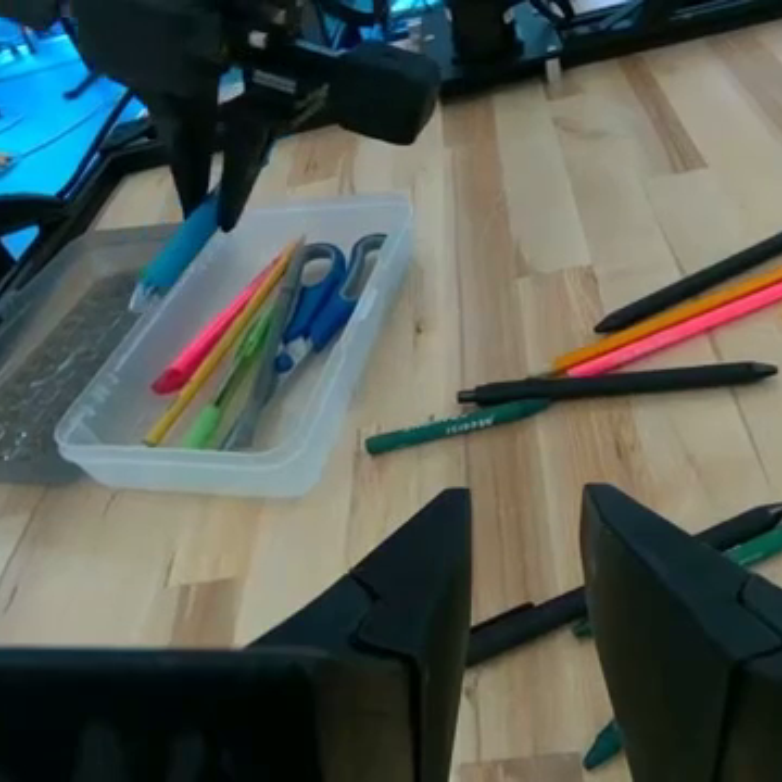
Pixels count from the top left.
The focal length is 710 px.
The supply box at [333, 389] doesn't move. Which way, right or left, does the black pen at [622, 385] need to travel in the image to reach it?
A) right B) left
Answer: B)
Would the fingertips end up beyond the supply box at [333, 389] if the gripper moved forward exactly 5 in?
A) Yes B) No
Answer: B)
